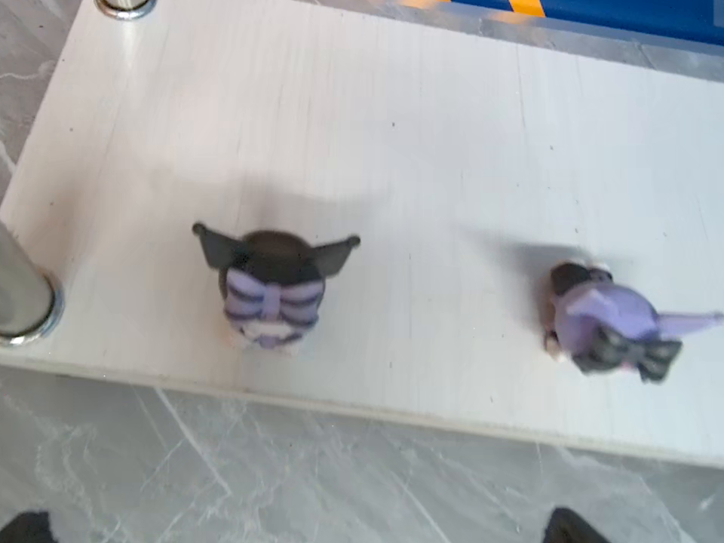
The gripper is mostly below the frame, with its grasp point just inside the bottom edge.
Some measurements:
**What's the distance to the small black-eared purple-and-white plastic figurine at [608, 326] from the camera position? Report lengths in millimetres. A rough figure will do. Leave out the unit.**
175

